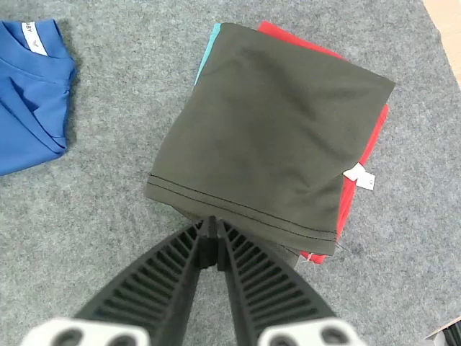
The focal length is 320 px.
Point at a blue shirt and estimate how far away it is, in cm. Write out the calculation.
Pixel: (28, 108)
Endpoints: (38, 21), (38, 163)
Apparent span = 163 − 21 = 142 px
Physical span ≈ 12.8 cm
Depth = focal length × physical span ÷ apparent span = 320 × 12.8 ÷ 142 = 28.8 cm
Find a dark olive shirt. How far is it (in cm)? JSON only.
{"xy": [273, 143], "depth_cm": 26.6}
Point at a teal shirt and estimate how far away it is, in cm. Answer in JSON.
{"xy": [215, 37], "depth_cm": 29.9}
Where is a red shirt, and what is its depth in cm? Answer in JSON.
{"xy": [347, 197], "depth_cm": 27.5}
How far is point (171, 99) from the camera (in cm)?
31.7
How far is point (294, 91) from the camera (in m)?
0.273
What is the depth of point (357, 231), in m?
0.334
